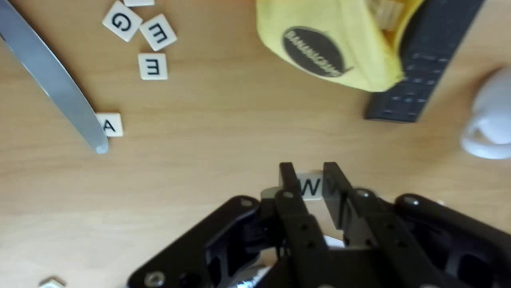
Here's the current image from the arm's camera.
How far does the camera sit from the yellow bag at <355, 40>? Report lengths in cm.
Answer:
around 18.5 centimeters
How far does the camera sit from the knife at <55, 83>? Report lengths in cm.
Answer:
around 20.5 centimeters
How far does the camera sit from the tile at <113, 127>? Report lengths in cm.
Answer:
around 22.8 centimeters
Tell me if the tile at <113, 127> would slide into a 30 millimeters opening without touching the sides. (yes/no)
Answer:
yes
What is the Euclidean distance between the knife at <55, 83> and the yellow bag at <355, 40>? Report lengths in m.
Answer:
around 0.206 meters
